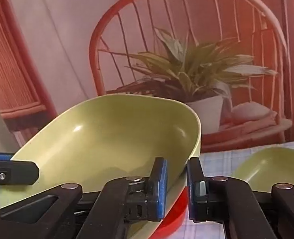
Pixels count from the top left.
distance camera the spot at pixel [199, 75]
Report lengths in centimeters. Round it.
59 cm

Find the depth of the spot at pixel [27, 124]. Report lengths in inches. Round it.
30 in

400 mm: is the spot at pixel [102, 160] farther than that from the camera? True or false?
false

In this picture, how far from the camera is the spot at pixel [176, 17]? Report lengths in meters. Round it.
0.53 m

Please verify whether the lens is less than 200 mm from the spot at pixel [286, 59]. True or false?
false

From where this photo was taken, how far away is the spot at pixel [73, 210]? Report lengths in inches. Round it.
3 in

